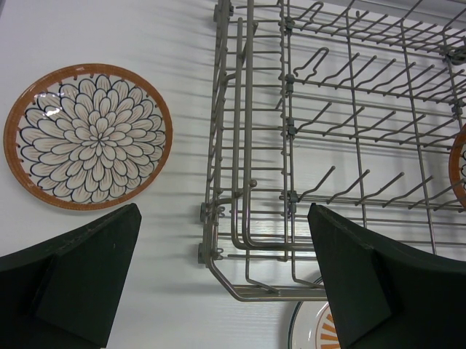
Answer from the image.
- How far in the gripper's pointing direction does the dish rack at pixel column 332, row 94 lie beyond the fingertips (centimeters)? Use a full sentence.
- Projected onto the approach axis, the distance from the fingertips to the dish rack at pixel column 332, row 94 comes to 32.5 cm.
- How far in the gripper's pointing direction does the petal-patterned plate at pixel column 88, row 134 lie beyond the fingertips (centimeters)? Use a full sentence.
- Projected onto the approach axis, the distance from the fingertips to the petal-patterned plate at pixel column 88, row 134 comes to 21.4 cm.
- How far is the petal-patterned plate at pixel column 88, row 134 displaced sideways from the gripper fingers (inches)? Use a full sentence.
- The left/right gap between the gripper fingers and the petal-patterned plate at pixel column 88, row 134 measures 7.7 in left.
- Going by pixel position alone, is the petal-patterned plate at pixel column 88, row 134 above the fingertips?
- Yes.
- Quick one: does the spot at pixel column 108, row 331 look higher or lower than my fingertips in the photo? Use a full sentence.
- The spot at pixel column 108, row 331 is lower in the photo.
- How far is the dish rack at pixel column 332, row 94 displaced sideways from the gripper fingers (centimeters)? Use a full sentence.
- Centering the tool tip on the dish rack at pixel column 332, row 94 calls for a sideways translation of 17.1 cm right.
